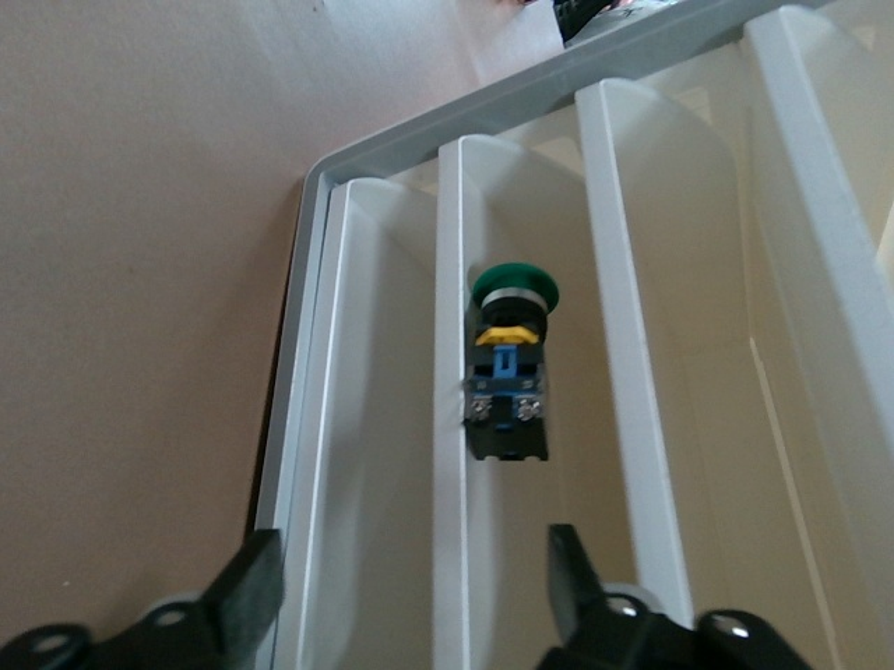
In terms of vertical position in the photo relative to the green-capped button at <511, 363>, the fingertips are further down.
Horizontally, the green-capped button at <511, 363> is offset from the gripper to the right.
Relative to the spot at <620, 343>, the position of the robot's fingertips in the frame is lower.
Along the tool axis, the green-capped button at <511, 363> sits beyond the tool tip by 28 mm.
